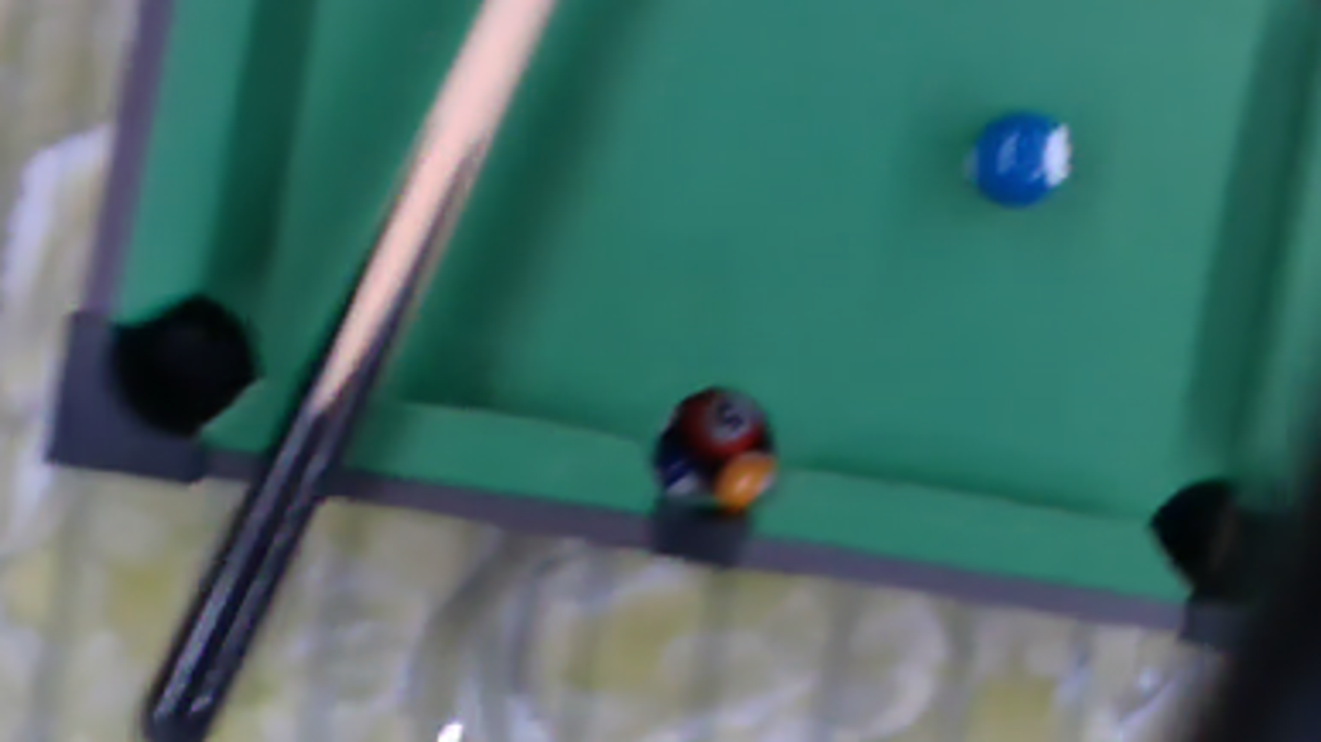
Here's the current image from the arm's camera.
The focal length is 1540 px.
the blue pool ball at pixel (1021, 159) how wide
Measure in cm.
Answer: 2.5 cm.
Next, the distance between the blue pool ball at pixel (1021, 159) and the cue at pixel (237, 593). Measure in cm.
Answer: 23.4 cm.
